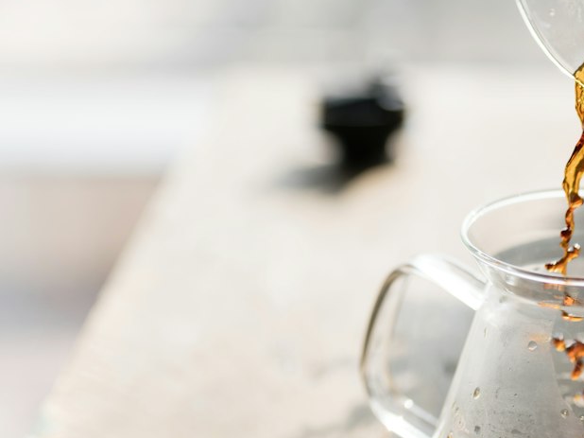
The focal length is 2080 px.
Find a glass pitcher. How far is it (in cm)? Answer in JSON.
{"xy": [580, 416], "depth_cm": 58.2}
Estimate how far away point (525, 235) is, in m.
0.630
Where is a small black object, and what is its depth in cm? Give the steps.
Position in the image: (364, 120)
Opposite edges: (341, 148), (394, 86)
Apparent size = √((394 − 341)² + (148 − 86)²) = 82 px
Real size ≈ 4.2 cm
Depth = focal length × real size ÷ apparent size = 2080 × 4.2 ÷ 82 = 106.5 cm
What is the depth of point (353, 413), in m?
0.721
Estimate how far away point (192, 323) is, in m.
0.806
